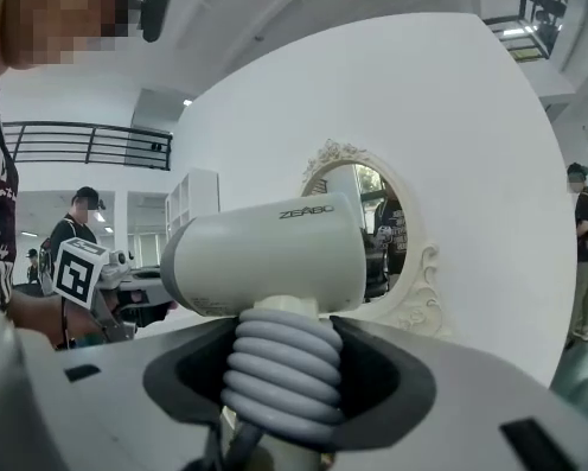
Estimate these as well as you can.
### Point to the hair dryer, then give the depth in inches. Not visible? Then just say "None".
column 266, row 258, 3 inches

